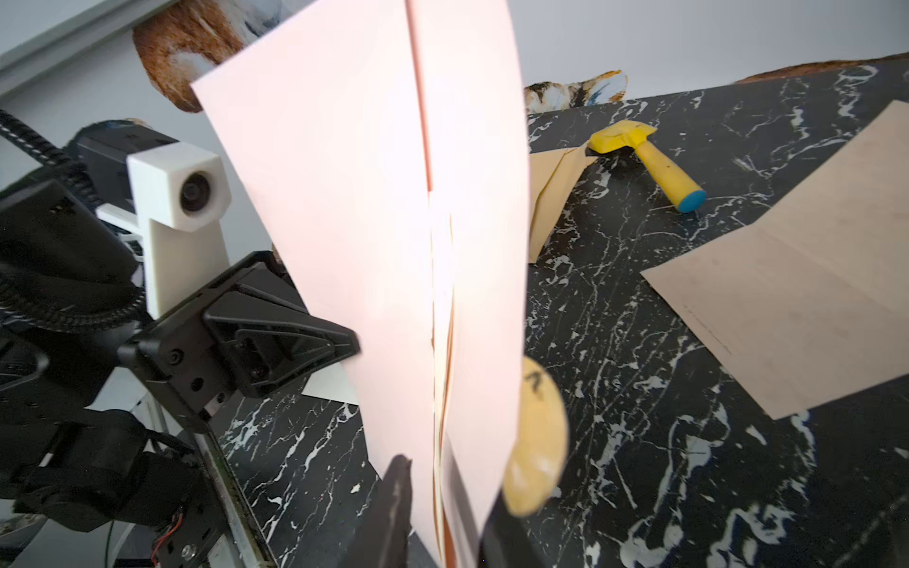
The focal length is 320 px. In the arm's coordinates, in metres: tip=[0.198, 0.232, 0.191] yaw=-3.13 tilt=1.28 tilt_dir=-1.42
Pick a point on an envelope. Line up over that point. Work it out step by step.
Envelope: pixel (344, 220)
Spot straight below the gripper: (442, 469)
Error right in the image ~ -0.027 m
Error up in the image ~ 0.084 m
Image right, in the arm's axes = (cos(yaw), sin(yaw)) = (cos(-3.13), sin(-3.13)) = (-1.000, -0.012)
Image up, in the arm's axes = (-sin(yaw), cos(yaw)) = (0.012, -1.000)
Move = error right * image right + error up * image up = -0.027 * (-1.000, -0.012) + 0.084 * (0.012, -1.000) = (0.028, -0.084) m
New position = tip + move = (0.198, 0.232) + (0.028, -0.084) = (0.226, 0.148) m
Distance to move = sqrt(0.028**2 + (-0.084)**2) = 0.089 m
Already lined up (within 0.02 m)? 0.089 >= 0.02, so no
